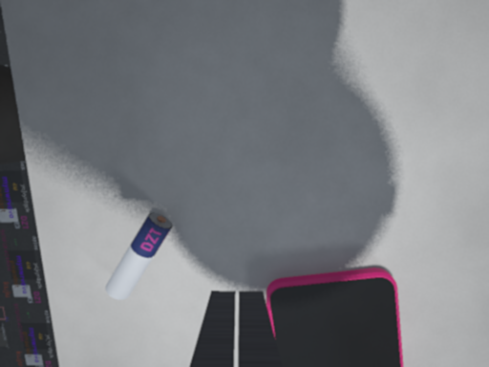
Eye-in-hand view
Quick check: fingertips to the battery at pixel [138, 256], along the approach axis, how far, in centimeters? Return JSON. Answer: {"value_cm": 6.3}
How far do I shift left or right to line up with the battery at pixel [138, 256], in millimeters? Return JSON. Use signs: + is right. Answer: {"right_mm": -52}
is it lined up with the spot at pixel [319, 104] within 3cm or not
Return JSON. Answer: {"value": false}
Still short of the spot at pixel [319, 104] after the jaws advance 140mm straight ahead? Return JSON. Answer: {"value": false}
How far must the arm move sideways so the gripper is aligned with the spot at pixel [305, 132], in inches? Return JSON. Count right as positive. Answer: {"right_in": 1.4}
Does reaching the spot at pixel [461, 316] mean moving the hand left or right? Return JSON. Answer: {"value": "right"}
